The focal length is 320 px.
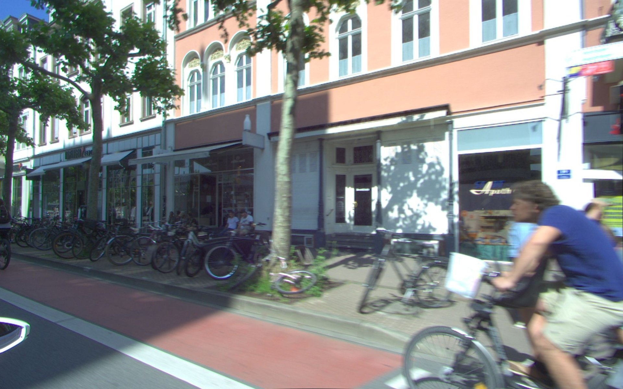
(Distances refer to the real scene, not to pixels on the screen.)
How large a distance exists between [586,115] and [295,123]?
6.98 meters

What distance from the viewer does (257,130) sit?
12.8m

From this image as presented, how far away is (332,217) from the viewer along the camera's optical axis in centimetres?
1184

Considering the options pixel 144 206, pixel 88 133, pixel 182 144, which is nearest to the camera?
pixel 182 144

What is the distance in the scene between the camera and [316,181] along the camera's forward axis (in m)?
11.7

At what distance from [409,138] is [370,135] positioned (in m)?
1.32

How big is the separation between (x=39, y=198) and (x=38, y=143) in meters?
4.08

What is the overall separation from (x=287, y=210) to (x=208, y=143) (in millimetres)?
9848

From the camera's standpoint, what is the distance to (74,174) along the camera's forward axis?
82.2 ft

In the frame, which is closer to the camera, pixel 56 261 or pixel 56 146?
pixel 56 261

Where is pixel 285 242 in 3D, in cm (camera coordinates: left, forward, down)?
(50, 598, 77)

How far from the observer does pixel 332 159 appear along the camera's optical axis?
39.1 ft

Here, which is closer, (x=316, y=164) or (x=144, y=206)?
(x=316, y=164)

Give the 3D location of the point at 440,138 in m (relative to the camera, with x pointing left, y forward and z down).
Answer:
(-3.83, 9.49, -1.79)

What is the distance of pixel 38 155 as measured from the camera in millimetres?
23863

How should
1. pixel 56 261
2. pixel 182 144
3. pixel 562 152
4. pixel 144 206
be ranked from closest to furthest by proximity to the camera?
pixel 562 152 → pixel 56 261 → pixel 182 144 → pixel 144 206

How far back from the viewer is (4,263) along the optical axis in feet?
26.4

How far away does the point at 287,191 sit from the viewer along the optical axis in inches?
235

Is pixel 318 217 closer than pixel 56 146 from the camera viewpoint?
Yes

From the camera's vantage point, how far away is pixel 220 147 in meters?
12.6

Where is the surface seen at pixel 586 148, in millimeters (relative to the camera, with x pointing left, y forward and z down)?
(-6787, 7871, -1238)

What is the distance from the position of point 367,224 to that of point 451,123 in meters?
5.62

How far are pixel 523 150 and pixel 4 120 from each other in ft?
72.0
